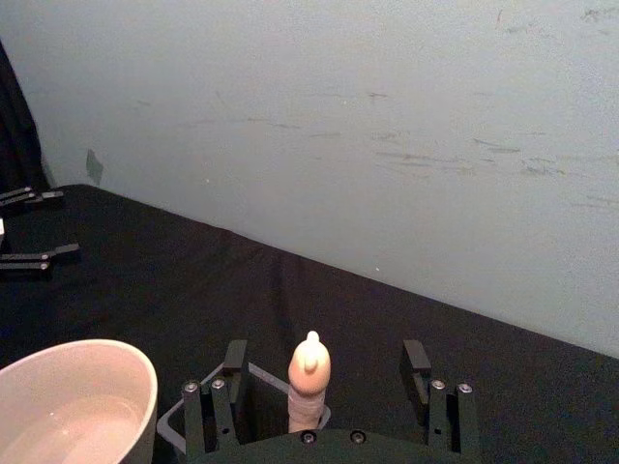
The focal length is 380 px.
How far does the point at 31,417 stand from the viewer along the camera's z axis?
0.910 ft

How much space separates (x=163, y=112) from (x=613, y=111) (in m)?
0.55

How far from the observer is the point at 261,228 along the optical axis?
22.20 inches

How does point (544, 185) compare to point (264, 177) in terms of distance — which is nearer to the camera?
point (544, 185)

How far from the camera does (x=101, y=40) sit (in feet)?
1.93

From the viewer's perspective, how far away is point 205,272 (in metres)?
0.50

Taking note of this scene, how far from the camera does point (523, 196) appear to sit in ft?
1.15

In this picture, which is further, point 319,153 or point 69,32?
point 69,32

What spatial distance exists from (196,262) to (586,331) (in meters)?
0.45

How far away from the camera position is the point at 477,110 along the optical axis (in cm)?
34.1

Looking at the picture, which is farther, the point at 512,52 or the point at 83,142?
the point at 83,142

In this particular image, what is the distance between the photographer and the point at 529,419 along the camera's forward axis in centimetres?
30.2

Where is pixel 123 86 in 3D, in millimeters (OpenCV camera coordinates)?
(-294, -234, 605)

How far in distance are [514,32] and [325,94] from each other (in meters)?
0.19

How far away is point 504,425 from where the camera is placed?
29.9 cm

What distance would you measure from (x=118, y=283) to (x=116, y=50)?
360mm

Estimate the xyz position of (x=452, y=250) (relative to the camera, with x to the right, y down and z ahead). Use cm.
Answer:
(15.7, 2.0, 41.2)
